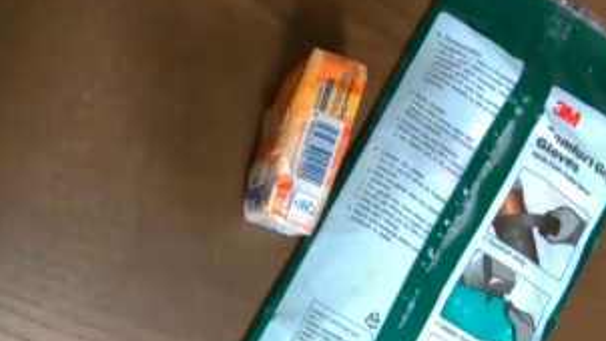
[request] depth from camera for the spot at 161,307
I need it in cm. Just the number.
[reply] 30.1
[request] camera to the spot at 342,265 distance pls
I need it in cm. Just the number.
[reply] 31.0
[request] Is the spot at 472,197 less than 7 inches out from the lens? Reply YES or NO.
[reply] NO
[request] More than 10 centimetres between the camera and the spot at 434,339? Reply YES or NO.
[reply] YES
